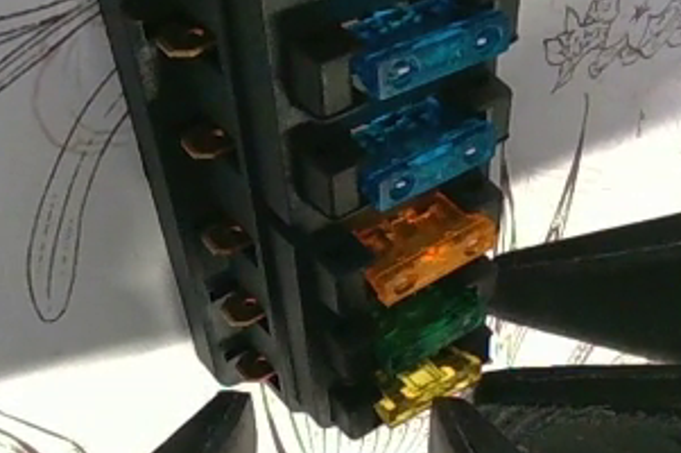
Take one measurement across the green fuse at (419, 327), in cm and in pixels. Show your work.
Real size: about 1.9 cm
Endpoints: (376, 348), (483, 298)
Size in pixels = sqrt((483 - 376)^2 + (348 - 298)^2) = 118 px
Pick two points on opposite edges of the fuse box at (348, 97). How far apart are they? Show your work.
Real size: about 5.0 cm
Endpoints: (127, 97), (510, 97)
Size in pixels = 510 - 127 = 383 px
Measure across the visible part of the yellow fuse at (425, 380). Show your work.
Real size: about 1.8 cm
Endpoints: (376, 406), (473, 357)
Size in pixels = sqrt((473 - 376)^2 + (406 - 357)^2) = 109 px
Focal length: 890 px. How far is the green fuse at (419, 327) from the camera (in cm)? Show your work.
Distance = focal length * real size / size in pixels = 890 * 1.9 / 118 = 14.3 cm
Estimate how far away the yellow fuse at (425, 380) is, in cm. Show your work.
Distance = focal length * real size / size in pixels = 890 * 1.8 / 109 = 14.7 cm
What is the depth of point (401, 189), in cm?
11.1
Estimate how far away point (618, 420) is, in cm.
13.8
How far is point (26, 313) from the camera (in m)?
0.135
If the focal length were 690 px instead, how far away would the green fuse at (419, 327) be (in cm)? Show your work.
Distance = focal length * real size / size in pixels = 690 * 1.9 / 118 = 11.1 cm
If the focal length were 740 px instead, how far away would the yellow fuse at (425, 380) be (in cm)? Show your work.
Distance = focal length * real size / size in pixels = 740 * 1.8 / 109 = 12.2 cm
